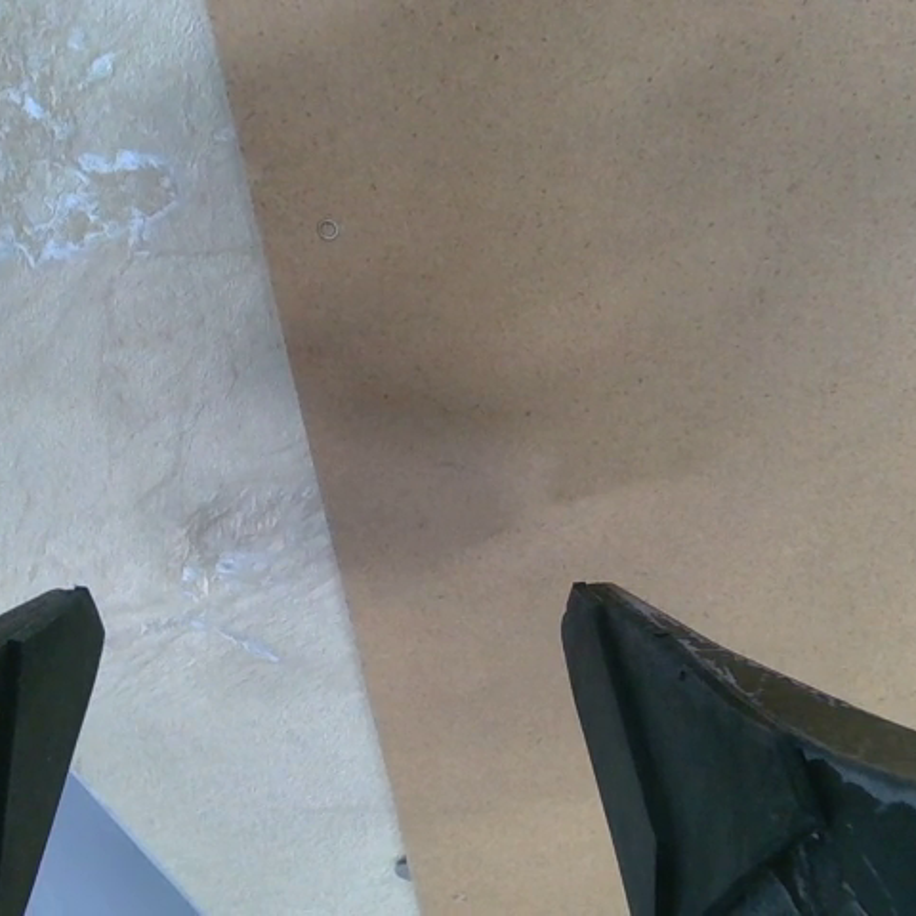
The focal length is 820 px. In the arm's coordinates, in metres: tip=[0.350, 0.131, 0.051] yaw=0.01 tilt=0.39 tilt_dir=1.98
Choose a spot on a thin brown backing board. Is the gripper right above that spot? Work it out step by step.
Thin brown backing board: at (726, 313)
Where the gripper would land: (366, 506)
Error right in the picture ≈ 0.066 m
Error up in the picture ≈ 0.047 m
Picture right, in the arm's axes = (cos(yaw), sin(yaw)) = (cos(0.01), sin(0.01)) = (1.000, 0.010)
Picture up, in the arm's axes = (-sin(yaw), cos(yaw)) = (-0.010, 1.000)
Move = error right * picture right + error up * picture up = 0.066 * (1.000, 0.010) + 0.047 * (-0.010, 1.000) = (0.066, 0.048) m
Target = tip + move = (0.350, 0.131) + (0.066, 0.048) = (0.416, 0.179) m
Length of the move = sqrt(0.066^2 + 0.048^2) = 0.082 m
Lined up (within 0.02 m)? 0.082 >= 0.02, so no
